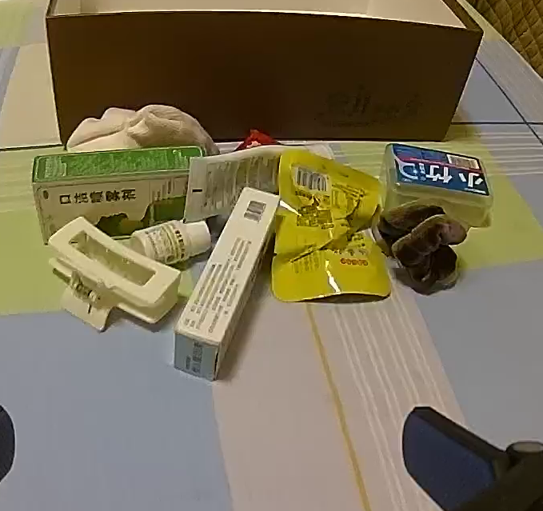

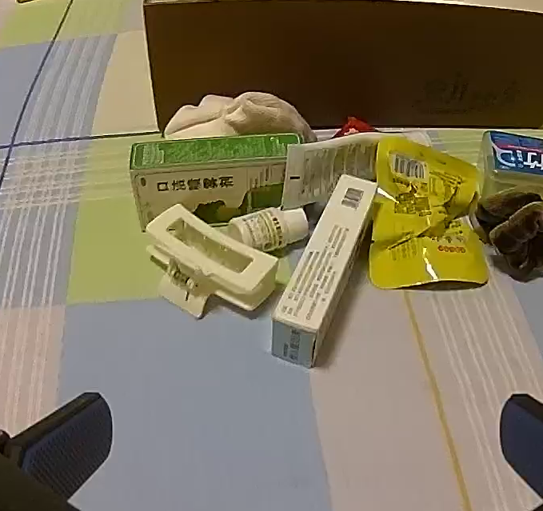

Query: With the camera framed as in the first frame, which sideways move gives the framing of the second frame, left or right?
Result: Left
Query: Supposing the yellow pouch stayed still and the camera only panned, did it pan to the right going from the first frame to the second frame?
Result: No
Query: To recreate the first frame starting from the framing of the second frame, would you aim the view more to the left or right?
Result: Right
